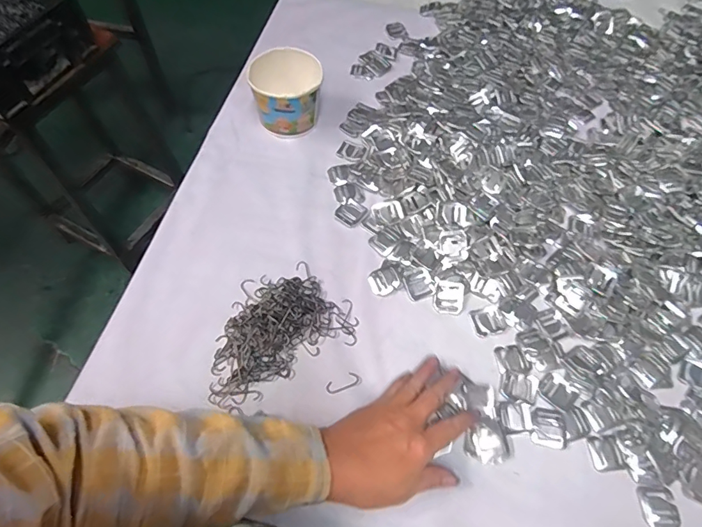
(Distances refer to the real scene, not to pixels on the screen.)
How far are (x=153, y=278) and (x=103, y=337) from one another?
7.7cm

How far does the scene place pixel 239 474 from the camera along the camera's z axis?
0.317 metres

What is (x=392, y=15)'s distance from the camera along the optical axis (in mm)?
736

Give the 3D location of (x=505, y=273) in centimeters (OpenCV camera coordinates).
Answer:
(17.0, 1.1, 49.6)

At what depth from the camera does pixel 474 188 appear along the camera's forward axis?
53.3 centimetres

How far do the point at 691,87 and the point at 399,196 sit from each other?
0.496 meters

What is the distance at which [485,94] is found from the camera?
629 mm

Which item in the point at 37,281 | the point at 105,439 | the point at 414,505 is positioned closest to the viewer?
the point at 105,439

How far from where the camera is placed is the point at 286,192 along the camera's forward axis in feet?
1.818

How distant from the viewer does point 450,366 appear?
0.449m

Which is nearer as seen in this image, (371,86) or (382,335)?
(382,335)

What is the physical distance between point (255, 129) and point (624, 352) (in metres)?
0.512

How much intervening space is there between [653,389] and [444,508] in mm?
249

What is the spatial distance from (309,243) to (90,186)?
114.4cm

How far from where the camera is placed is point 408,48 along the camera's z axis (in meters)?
0.694

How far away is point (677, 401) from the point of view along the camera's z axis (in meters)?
0.448

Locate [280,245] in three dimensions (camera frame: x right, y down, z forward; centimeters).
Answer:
(-8.0, -2.0, 51.8)

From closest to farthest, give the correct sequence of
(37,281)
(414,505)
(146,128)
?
1. (414,505)
2. (37,281)
3. (146,128)

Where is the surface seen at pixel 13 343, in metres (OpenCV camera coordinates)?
(-0.988, 0.235, 1.321)

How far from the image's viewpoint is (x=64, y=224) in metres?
1.306

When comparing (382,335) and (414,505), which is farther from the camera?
(382,335)

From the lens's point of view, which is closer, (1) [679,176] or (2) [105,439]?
(2) [105,439]

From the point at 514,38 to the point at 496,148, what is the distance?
255 mm
